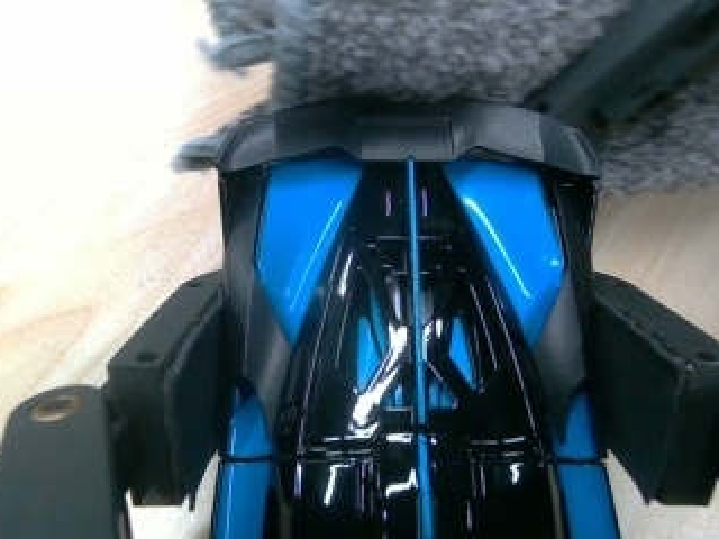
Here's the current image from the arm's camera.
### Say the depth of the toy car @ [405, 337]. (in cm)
It's 8cm away.

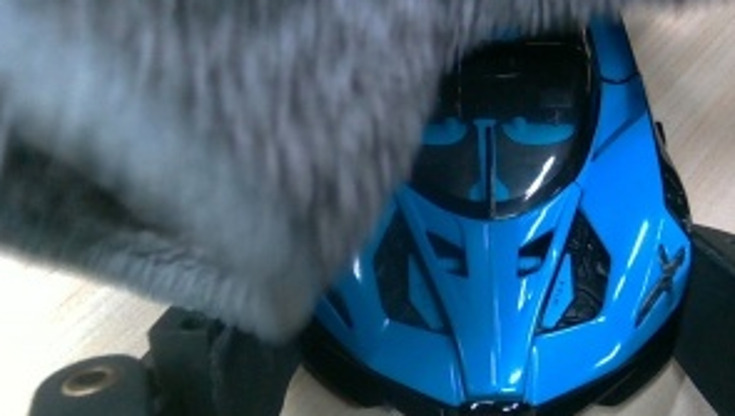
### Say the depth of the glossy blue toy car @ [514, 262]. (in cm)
It's 8cm away.

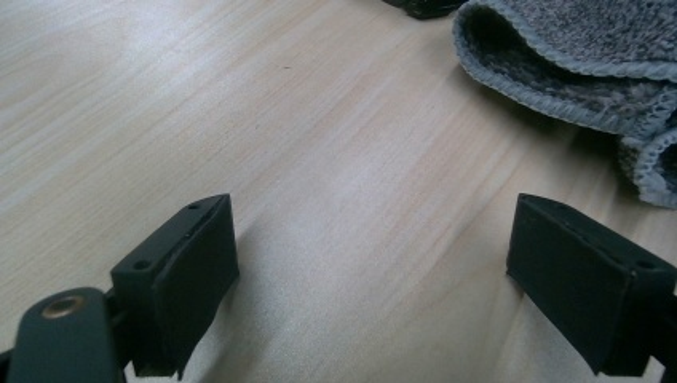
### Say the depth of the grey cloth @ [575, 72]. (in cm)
It's 11cm away.

